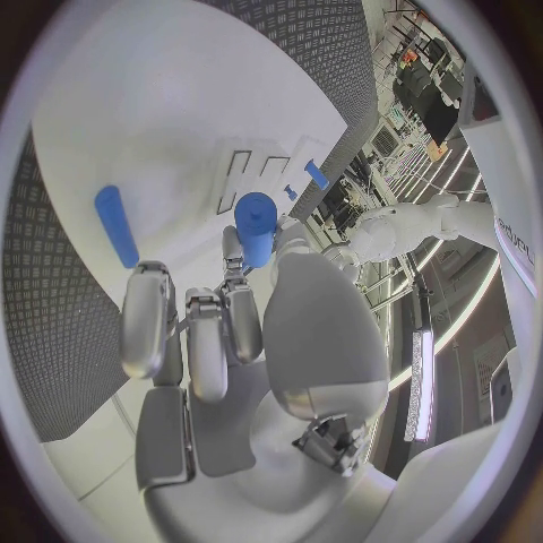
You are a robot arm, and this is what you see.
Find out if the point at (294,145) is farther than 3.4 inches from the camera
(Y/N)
Y.
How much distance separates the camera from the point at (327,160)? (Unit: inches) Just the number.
11.5
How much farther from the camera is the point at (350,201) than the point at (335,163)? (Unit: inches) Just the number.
46.8
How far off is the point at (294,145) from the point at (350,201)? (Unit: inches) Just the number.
68.9
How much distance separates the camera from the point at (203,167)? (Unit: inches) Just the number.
3.8
